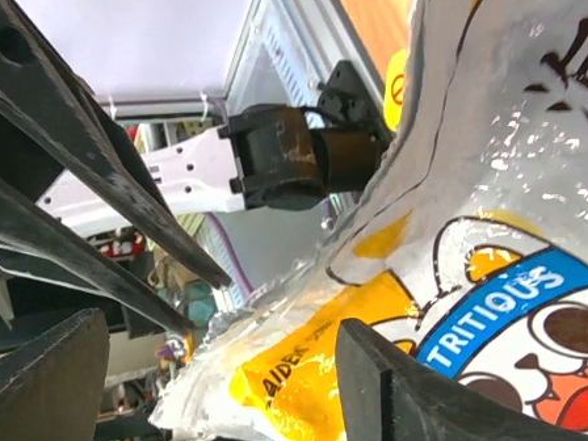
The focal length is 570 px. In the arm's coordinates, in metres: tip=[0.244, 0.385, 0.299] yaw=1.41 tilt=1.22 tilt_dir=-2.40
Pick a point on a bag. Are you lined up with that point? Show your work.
Bag: at (566, 247)
Spot straight below the gripper: (463, 280)
Offset right in the picture ≈ 0.031 m
Offset up in the picture ≈ 0.017 m
Picture right, in the arm's axes = (cos(yaw), sin(yaw)) = (cos(1.41), sin(1.41)) = (0.160, 0.987)
Picture up, in the arm's axes = (-sin(yaw), cos(yaw)) = (-0.987, 0.160)
Move = offset right × picture right + offset up × picture up = 0.031 × (0.160, 0.987) + 0.017 × (-0.987, 0.160) = (-0.012, 0.033) m
New position = tip + move = (0.244, 0.385) + (-0.012, 0.033) = (0.232, 0.418) m
Length of the move = √((-0.012)² + 0.033²) = 0.035 m
Lined up (within 0.02 m)? 0.035 ≥ 0.02, so no
